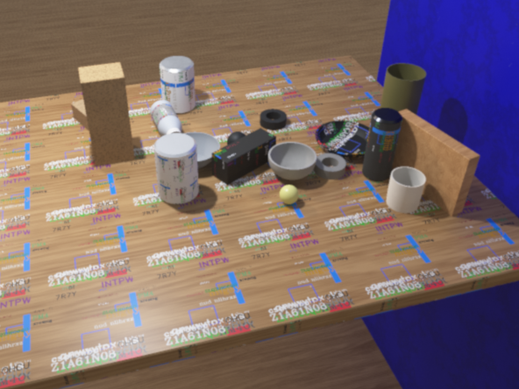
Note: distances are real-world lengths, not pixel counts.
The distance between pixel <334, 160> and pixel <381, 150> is 10.6 cm.
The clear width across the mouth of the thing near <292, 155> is 8.3 cm.
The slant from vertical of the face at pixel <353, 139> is 90°.
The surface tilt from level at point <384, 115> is 1°.
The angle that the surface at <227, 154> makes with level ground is 0°.
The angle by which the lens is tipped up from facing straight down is 51°.
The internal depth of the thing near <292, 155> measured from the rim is 4.1 cm.
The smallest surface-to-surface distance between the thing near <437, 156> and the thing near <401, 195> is 2.0 cm.
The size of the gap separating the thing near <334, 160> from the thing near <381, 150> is 3.2 cm.
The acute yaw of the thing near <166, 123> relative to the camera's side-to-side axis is 68°.
